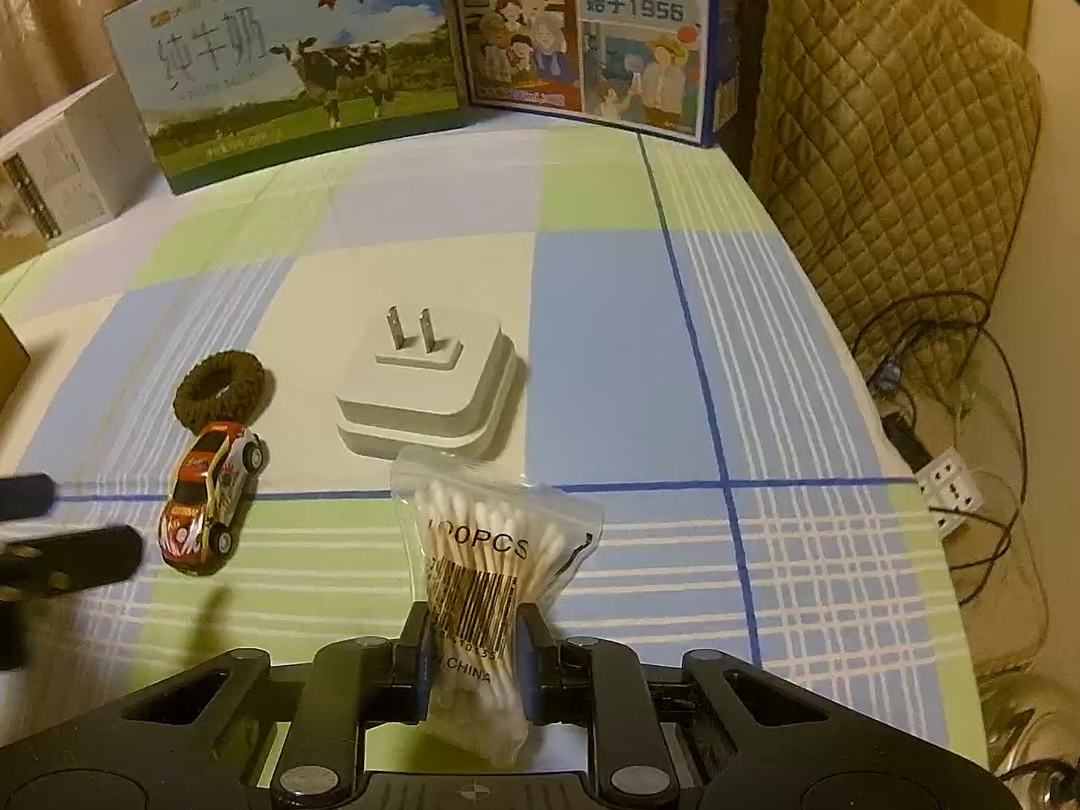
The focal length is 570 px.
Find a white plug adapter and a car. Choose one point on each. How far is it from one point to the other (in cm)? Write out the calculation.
White plug adapter: pixel (435, 387), depth ≈ 20.4 cm
Car: pixel (212, 472), depth ≈ 20.4 cm
Difference in the image plane ≈ 9.3 cm
Depth difference = 20.4 − 20.4 = 0.0 cm
Total distance = √(difference in the image plane² + depth difference²) = √(9.3² + 0.0²) = 9.3 cm
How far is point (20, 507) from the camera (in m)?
0.16
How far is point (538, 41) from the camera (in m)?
0.35
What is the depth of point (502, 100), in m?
0.41
